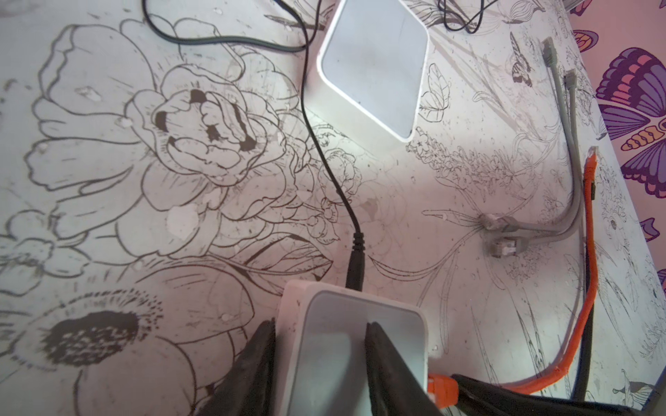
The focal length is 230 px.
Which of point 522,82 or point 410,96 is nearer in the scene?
point 410,96

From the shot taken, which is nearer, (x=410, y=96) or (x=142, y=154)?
(x=142, y=154)

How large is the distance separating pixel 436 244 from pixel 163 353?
0.521 ft

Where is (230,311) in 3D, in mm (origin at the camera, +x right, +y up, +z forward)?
(-36, -41, 95)

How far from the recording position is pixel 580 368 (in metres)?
0.22

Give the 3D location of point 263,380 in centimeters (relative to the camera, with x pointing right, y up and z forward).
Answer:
(-1.8, -5.5, 7.7)

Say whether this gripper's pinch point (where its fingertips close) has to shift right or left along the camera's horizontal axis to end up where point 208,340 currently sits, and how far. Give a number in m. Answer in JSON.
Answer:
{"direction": "left", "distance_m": 0.042}

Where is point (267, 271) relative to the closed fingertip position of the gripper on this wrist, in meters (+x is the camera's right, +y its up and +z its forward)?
(-0.022, 0.022, 0.011)

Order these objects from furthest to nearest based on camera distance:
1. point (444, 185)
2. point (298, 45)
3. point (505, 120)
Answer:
point (505, 120) > point (444, 185) > point (298, 45)

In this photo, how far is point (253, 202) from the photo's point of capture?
108 millimetres

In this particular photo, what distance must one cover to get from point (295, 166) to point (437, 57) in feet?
0.62

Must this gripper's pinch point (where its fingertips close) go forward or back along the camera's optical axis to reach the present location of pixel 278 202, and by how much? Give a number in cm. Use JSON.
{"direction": "forward", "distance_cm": 2.0}

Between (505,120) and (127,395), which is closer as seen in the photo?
(127,395)

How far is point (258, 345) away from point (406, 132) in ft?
0.41

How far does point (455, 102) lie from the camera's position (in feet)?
0.70

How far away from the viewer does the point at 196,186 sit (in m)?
0.10

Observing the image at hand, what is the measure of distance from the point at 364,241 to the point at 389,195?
3.7 cm

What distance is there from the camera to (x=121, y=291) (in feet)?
0.27

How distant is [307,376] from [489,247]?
184mm

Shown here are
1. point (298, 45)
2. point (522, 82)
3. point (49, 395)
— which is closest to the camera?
point (49, 395)

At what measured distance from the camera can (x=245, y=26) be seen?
0.413ft

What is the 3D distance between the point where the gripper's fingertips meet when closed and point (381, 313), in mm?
28

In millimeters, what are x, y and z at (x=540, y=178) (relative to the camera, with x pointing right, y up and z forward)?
(253, 26, 268)

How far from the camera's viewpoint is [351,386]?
3.35 inches

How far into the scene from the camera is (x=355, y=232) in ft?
0.43

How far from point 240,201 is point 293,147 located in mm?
39

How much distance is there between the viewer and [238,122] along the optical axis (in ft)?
0.37
